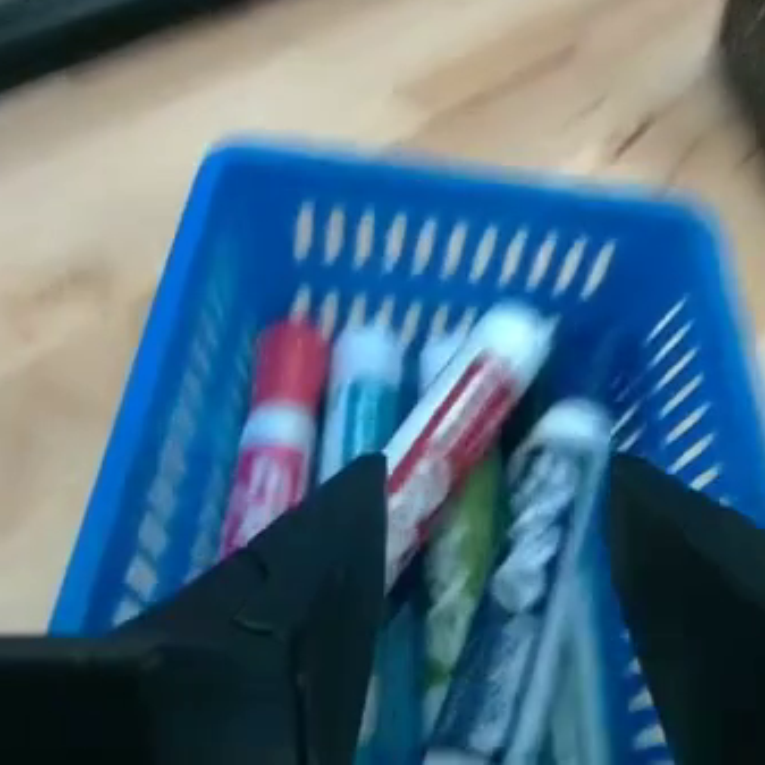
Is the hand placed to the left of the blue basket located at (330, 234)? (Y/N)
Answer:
N
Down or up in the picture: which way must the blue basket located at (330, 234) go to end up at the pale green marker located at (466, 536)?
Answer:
down
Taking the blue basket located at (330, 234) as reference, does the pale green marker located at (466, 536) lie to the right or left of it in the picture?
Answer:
right
